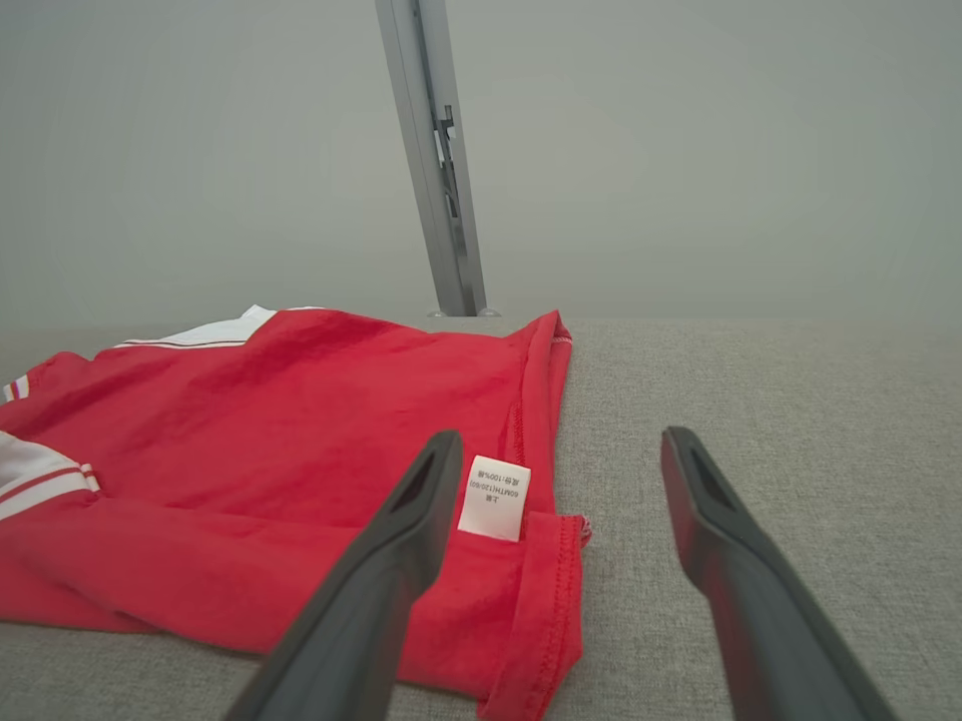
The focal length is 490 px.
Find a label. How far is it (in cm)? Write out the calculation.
Pixel: (496, 497)
Opposite edges: (488, 536), (503, 462)
Size in the image = √((503 − 488)² + (536 − 462)²) = 76 px
Real size ≈ 2.9 cm
Depth = focal length × real size / size in the image = 490 × 2.9 / 76 = 18.7 cm
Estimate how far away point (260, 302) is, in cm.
76.9
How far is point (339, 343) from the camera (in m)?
0.336
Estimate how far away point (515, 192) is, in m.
0.633
